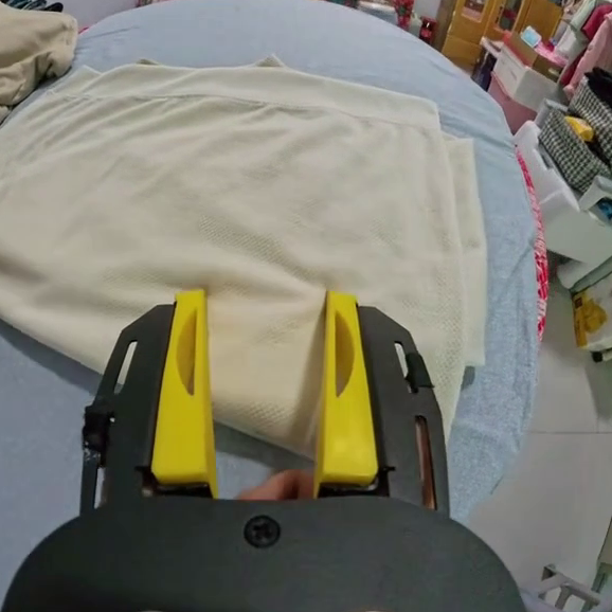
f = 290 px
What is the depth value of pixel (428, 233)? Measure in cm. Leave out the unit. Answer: 21.3
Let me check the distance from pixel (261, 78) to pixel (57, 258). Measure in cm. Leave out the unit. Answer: 29.0
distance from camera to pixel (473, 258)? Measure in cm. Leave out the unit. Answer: 20.2
